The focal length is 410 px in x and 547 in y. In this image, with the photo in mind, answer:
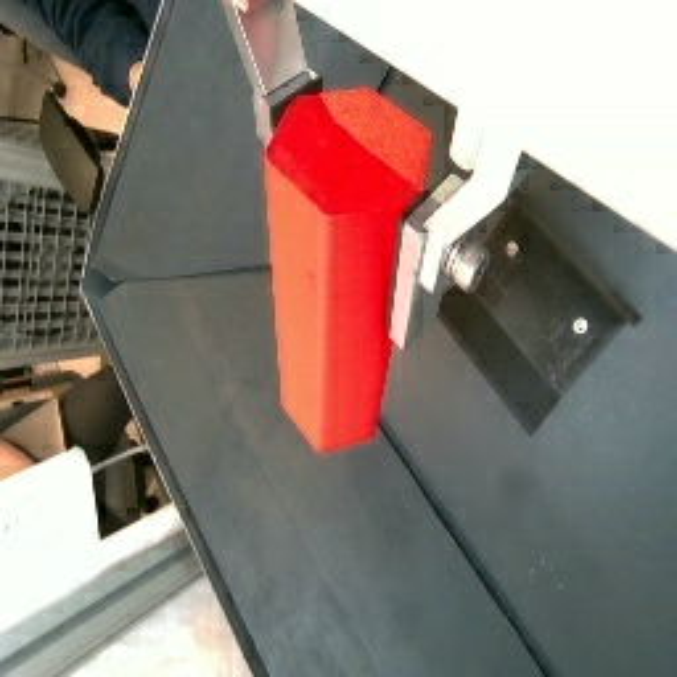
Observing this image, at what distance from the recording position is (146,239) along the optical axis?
497 millimetres

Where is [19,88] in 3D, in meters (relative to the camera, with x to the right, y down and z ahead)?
(-1.664, -1.004, 2.189)

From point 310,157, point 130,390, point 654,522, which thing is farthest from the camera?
point 130,390

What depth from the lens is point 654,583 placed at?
336 mm

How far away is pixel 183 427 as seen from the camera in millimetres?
452

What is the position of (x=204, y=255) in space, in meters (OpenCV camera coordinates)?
(-0.155, -0.077, 0.508)

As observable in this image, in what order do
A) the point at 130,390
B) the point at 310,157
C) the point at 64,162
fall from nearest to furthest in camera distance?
the point at 310,157, the point at 130,390, the point at 64,162

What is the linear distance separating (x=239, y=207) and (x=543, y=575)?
42.7 cm

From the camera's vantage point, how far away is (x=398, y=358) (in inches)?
17.60

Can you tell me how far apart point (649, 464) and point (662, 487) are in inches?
0.63

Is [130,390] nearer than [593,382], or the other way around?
[593,382]

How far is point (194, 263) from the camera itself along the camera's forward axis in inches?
20.18

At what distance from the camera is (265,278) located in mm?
520

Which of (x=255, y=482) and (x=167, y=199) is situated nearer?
(x=255, y=482)

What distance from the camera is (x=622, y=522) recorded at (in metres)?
0.34

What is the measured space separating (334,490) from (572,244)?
28.3cm

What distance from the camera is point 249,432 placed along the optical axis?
45.1cm

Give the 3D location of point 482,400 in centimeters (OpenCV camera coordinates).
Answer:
(14.8, 4.6, 40.2)

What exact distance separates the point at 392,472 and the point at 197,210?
31.6 centimetres

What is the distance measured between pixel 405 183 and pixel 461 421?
335mm

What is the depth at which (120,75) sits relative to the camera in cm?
69.7

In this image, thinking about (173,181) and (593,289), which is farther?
(173,181)

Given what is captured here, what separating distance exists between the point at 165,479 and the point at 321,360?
35.8 centimetres
